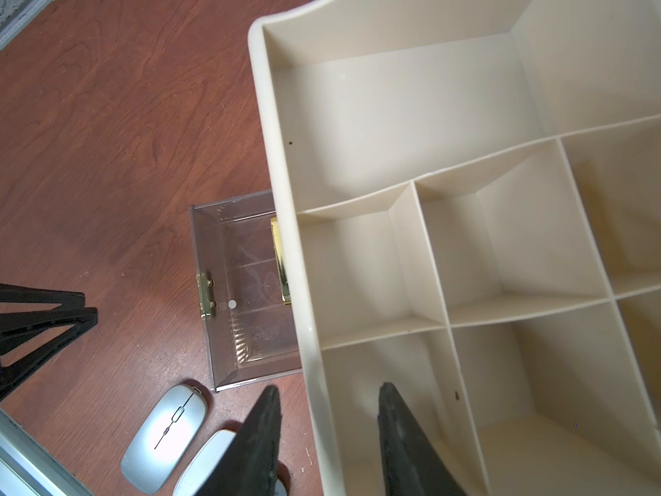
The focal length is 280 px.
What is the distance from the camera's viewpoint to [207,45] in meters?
0.405

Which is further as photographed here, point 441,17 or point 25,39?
point 25,39

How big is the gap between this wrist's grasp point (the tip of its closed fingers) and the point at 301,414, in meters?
0.289

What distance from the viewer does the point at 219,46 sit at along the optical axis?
405 millimetres

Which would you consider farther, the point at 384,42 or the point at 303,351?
the point at 384,42

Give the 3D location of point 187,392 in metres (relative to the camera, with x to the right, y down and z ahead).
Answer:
(-0.171, 0.162, 0.339)

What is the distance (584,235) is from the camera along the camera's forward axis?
10.8 cm

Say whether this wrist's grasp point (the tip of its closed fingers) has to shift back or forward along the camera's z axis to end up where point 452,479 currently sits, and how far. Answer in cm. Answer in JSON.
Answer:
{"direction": "back", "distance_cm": 3.2}

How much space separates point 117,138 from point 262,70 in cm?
37.3

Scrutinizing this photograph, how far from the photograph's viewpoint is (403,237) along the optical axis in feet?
0.450

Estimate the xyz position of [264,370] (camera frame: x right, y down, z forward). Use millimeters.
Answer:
(-82, 141, 348)

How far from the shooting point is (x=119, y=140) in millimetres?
383

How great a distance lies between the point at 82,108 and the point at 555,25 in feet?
1.724

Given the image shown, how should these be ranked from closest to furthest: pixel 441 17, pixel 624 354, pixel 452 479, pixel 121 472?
1. pixel 452 479
2. pixel 624 354
3. pixel 441 17
4. pixel 121 472

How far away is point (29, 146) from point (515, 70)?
1.825ft

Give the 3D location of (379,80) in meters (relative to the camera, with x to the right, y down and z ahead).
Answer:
(0.028, -0.088, 0.155)

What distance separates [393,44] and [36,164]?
0.480m

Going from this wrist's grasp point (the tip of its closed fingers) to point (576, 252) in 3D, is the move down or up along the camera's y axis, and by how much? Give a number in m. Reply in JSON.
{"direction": "up", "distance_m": 0.048}

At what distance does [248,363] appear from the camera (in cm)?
35.1

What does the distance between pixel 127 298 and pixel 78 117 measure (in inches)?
9.67

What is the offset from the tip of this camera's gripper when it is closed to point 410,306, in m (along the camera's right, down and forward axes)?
(0.040, -0.021, 0.050)

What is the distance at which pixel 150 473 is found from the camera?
323 millimetres

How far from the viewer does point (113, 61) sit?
39.8 cm

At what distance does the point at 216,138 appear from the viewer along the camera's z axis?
387 mm

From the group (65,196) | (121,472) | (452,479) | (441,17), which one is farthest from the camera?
(65,196)
